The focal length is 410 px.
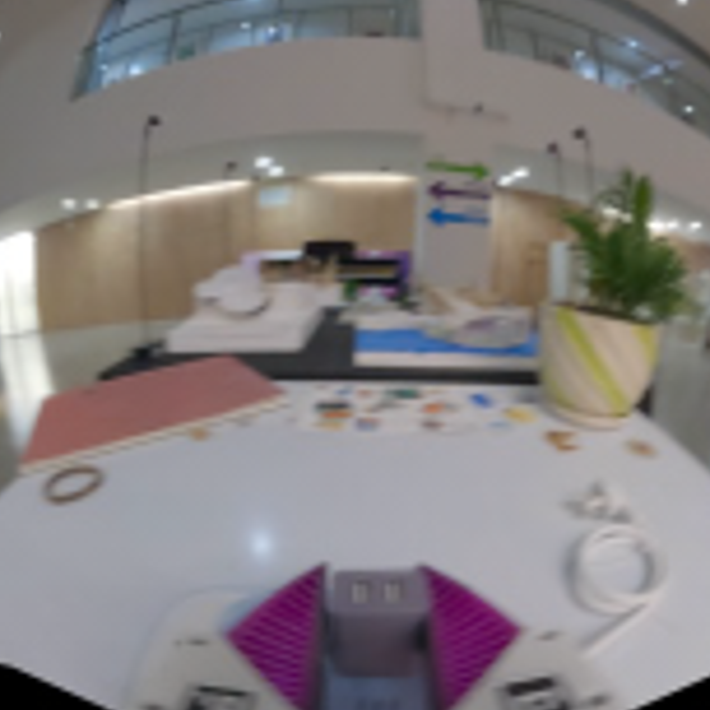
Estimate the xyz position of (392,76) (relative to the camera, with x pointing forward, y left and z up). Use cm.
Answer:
(307.5, -30.1, 262.2)

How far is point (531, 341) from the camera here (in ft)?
2.821

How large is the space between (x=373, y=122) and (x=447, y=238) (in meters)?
1.298

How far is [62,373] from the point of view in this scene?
11.905 ft

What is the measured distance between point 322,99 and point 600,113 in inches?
109.41

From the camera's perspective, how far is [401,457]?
0.410 m

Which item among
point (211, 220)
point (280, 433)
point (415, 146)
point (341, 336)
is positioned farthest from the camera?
point (211, 220)

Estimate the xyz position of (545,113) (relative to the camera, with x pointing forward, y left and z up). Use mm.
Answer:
(3085, -1772, 2443)

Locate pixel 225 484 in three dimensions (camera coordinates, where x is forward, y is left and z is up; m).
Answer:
(0.351, 0.123, -0.117)

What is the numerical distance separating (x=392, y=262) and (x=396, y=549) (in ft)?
12.375

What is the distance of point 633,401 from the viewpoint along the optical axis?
0.449 m

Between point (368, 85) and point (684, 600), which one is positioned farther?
point (368, 85)

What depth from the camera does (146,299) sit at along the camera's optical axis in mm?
5872

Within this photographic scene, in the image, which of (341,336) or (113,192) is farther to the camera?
(113,192)

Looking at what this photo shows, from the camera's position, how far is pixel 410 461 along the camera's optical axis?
40.0 cm

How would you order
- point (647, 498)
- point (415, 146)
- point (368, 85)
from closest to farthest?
point (647, 498)
point (368, 85)
point (415, 146)

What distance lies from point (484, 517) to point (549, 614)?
11.4 centimetres

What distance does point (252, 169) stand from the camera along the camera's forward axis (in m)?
4.672

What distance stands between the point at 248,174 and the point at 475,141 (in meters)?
2.962

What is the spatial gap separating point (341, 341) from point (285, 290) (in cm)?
29.7

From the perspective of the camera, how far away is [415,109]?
3.195m

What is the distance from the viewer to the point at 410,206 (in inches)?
215.21

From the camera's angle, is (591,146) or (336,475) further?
(591,146)
